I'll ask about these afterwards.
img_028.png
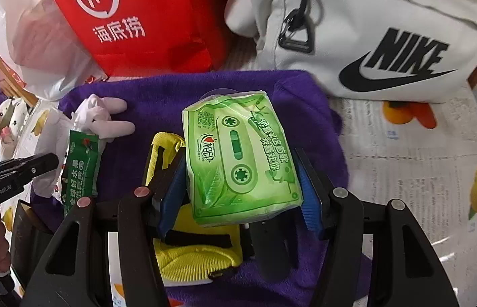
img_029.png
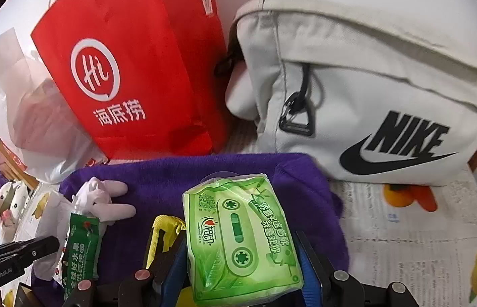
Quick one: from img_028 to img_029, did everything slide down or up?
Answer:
down
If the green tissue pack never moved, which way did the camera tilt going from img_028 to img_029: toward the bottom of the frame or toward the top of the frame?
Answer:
toward the top of the frame
